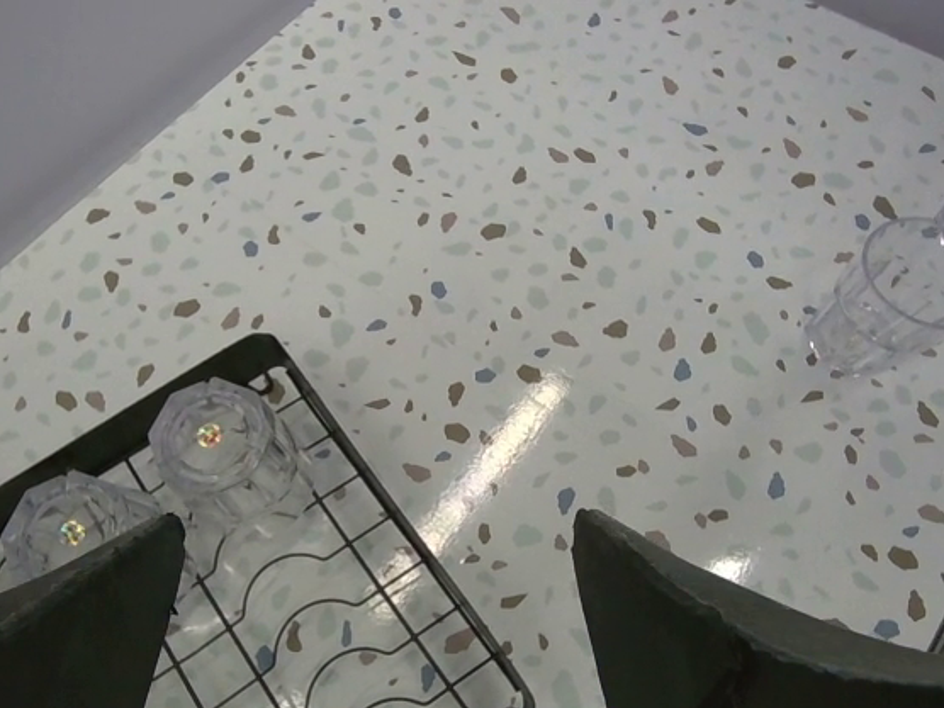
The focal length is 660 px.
Query: By how much, and which way, is the dish rack near column 333, row 679 off to the side of the gripper in inches? Digits only. Count left as positive.
Result: +1.7
Query: Depth of the dish rack near column 333, row 679 from the viewer in inches? Digits only.
Result: 16.3
